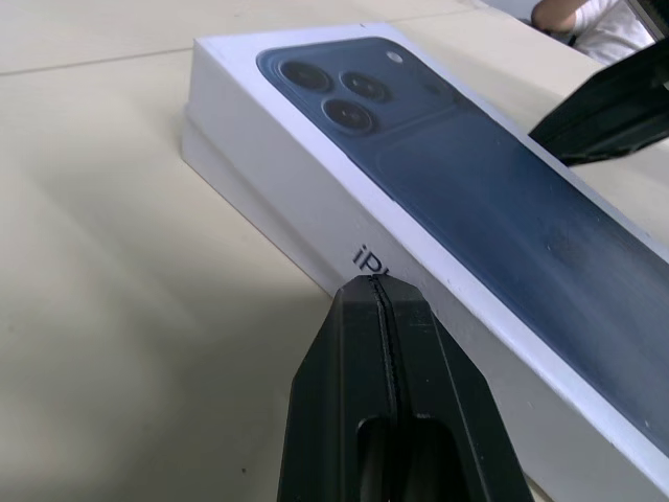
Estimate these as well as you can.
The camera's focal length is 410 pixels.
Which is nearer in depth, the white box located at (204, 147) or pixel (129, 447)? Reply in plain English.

Comparing how far the white box located at (204, 147) and pixel (129, 447) are from the camera, the nearer is pixel (129, 447).

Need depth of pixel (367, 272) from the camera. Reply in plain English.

The distance from the camera to pixel (367, 272) is 10.2 cm.

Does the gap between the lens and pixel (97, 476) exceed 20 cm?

No

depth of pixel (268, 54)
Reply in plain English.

The range from the camera to pixel (268, 54) is 11.9 cm.

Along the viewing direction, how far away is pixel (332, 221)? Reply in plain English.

The camera sees pixel (332, 221) at a depth of 10.3 cm.

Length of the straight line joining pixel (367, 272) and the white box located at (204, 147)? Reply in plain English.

Pixel (367, 272) and the white box located at (204, 147) are 7.0 cm apart.

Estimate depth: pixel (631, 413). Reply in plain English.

Pixel (631, 413) appears at a camera distance of 8.4 cm.

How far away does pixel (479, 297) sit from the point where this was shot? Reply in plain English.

Along the camera's viewing axis, pixel (479, 297) is 8.8 cm out.

